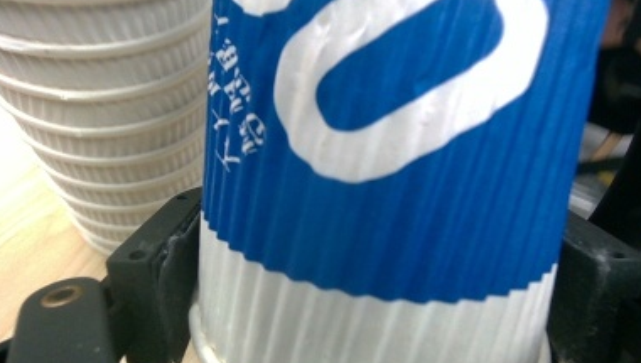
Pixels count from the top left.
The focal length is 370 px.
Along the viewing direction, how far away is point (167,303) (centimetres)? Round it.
approximately 7 cm

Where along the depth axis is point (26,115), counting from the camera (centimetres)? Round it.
approximately 11 cm

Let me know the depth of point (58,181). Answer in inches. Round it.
approximately 6 in

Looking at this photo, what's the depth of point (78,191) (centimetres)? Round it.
approximately 14 cm

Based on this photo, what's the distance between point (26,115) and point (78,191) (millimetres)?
approximately 37 mm

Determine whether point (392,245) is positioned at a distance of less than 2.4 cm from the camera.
no

